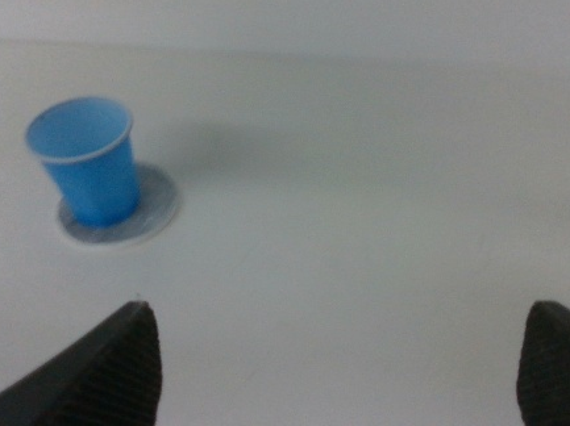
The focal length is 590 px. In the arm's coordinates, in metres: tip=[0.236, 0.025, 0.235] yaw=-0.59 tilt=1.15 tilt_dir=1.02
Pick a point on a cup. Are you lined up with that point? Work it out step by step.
Cup: pixel (90, 159)
Going straight down, the gripper lands: below the image
Error right in the image: about -0.159 m
Error up in the image: about 0.225 m
Image right, in the arm's axes = (cos(yaw), sin(yaw)) = (cos(-0.59), sin(-0.59)) = (0.831, -0.556)
Image up, in the arm's axes = (-sin(yaw), cos(yaw)) = (0.556, 0.831)
Move = error right * image right + error up * image up = -0.159 * (0.831, -0.556) + 0.225 * (0.556, 0.831) = (-0.007, 0.275) m
Target = tip + move = (0.236, 0.025) + (-0.007, 0.275) = (0.229, 0.300) m
Distance to move = sqrt((-0.007)^2 + 0.275^2) = 0.275 m
Lined up (within 0.02 m)? 0.275 >= 0.02, so no
